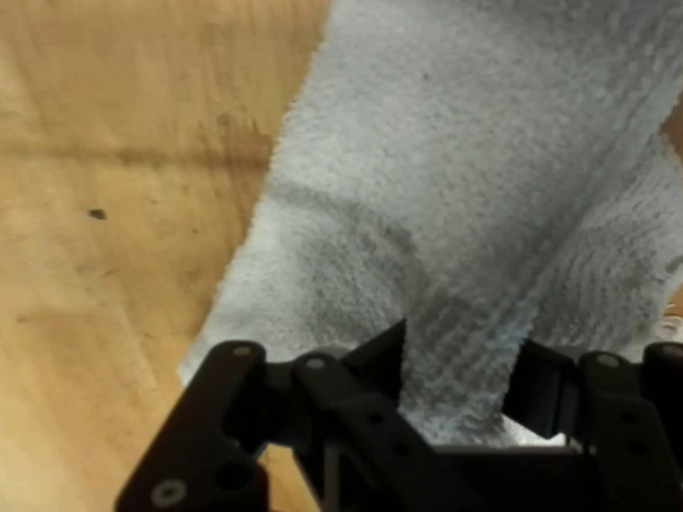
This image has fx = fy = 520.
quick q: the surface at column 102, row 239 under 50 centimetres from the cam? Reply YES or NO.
YES
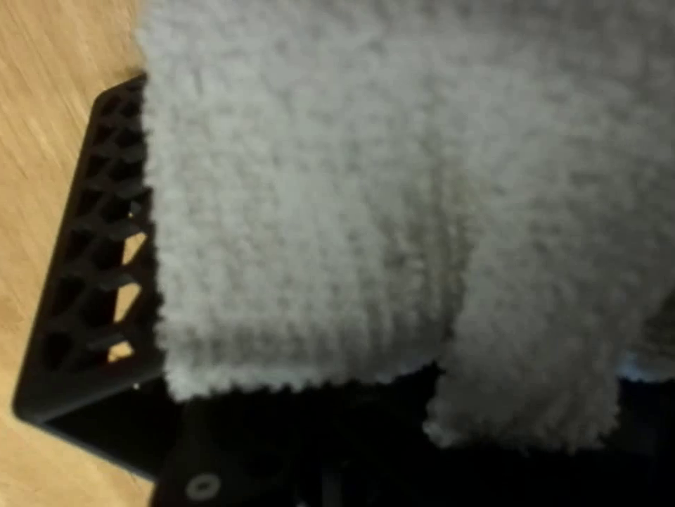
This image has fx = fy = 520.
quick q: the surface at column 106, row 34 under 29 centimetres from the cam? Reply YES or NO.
YES
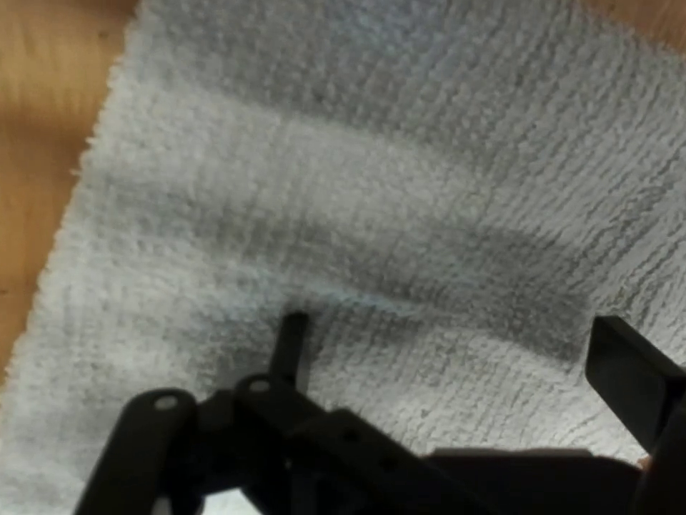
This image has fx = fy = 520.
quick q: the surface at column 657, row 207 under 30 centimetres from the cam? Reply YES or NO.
YES
